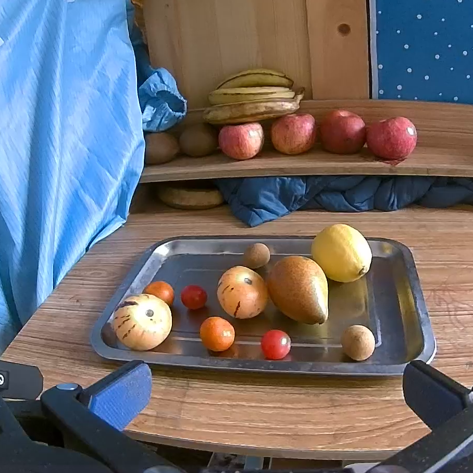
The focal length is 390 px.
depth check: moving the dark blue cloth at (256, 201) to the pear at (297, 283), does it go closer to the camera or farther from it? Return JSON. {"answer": "closer"}
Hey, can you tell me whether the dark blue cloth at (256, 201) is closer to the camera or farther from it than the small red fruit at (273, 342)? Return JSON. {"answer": "farther"}
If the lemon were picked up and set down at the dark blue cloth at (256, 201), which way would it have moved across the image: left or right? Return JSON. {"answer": "left"}
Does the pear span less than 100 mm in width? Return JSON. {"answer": true}
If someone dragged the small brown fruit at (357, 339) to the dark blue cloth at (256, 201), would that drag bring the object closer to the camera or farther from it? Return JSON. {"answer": "farther"}
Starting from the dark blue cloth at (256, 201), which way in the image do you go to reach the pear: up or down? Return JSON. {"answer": "down"}
